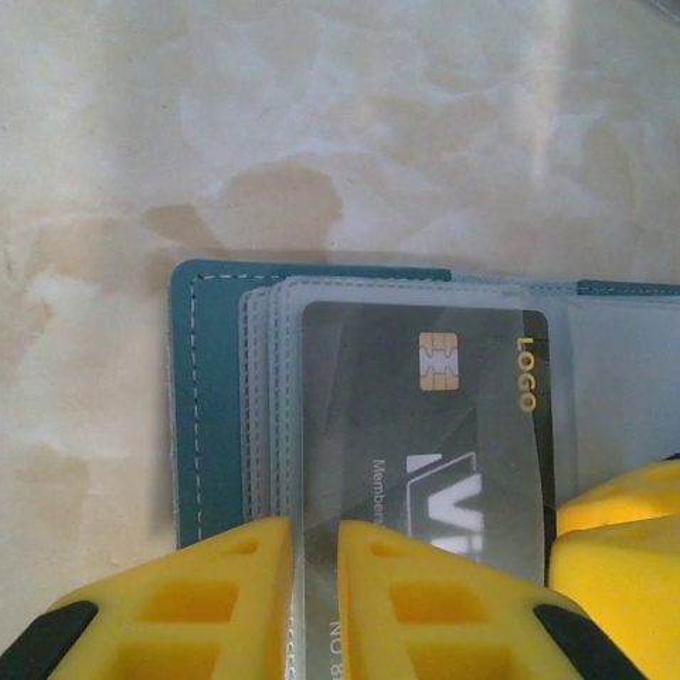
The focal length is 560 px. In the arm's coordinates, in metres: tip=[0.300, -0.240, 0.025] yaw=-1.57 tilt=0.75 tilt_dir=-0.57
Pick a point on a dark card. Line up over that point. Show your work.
Dark card: at (432, 454)
Going straight down, the gripper lands at: (307, 545)
Error right in the picture ≈ 0.025 m
Error up in the picture ≈ 0.015 m
Picture right, in the arm's axes = (cos(yaw), sin(yaw)) = (cos(-1.57), sin(-1.57)) = (0.001, -1.000)
Picture up, in the arm's axes = (-sin(yaw), cos(yaw)) = (1.000, 0.001)
Move = error right · picture right + error up · picture up = 0.025 · (0.001, -1.000) + 0.015 · (1.000, 0.001) = (0.015, -0.025) m
New position = tip + move = (0.300, -0.240) + (0.015, -0.025) = (0.315, -0.265) m
Length of the move = √(0.015² + (-0.025)²) = 0.029 m
Lined up before the move (within 0.02 m)? 0.029 ≥ 0.02, so no
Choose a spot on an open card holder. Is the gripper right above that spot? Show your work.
Open card holder: at (206, 411)
Going straight down, the gripper lands at: (307, 545)
Error right in the picture ≈ -0.017 m
Error up in the picture ≈ 0.022 m
Picture right, in the arm's axes = (cos(yaw), sin(yaw)) = (cos(-1.57), sin(-1.57)) = (0.001, -1.000)
Picture up, in the arm's axes = (-sin(yaw), cos(yaw)) = (1.000, 0.001)
Move = error right · picture right + error up · picture up = -0.017 · (0.001, -1.000) + 0.022 · (1.000, 0.001) = (0.022, 0.017) m
New position = tip + move = (0.300, -0.240) + (0.022, 0.017) = (0.322, -0.223) m
Length of the move = √(0.022² + 0.017²) = 0.028 m
Lined up (within 0.02 m)? 0.028 ≥ 0.02, so no
